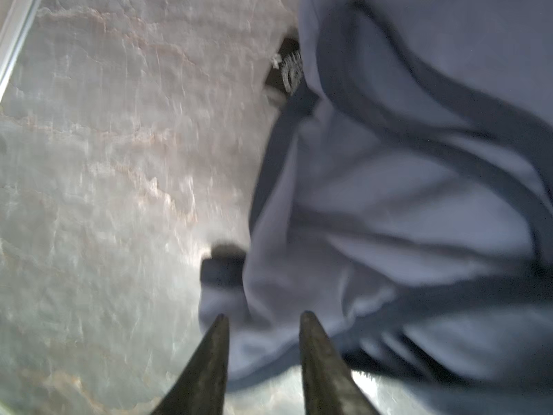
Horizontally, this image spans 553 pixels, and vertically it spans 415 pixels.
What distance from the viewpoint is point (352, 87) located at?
0.134m

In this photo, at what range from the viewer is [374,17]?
0.131m

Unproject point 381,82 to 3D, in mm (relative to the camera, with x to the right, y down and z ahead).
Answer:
(60, -67, 135)

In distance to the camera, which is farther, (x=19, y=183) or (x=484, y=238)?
(x=19, y=183)

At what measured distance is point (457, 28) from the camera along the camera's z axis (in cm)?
12.9

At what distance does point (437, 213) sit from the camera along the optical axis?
0.445 ft

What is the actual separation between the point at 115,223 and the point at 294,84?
0.151 metres

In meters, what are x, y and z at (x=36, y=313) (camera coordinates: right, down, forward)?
(-0.191, 0.078, 0.175)

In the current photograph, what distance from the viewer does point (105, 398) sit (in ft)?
0.592

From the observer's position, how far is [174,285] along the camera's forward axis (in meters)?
0.163

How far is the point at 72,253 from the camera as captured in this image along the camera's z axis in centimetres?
16.6

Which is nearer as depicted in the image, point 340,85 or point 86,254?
point 340,85

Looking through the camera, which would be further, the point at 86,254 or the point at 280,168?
the point at 86,254

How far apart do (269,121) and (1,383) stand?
299mm

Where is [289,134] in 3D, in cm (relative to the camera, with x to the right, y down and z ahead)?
(0.7, -4.1, 13.8)

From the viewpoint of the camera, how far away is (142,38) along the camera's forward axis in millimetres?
141

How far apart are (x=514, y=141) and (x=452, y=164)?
0.032 meters

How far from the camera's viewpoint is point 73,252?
166 millimetres

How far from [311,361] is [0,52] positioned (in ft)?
0.871

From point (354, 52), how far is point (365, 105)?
0.029m

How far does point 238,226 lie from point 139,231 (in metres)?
0.072
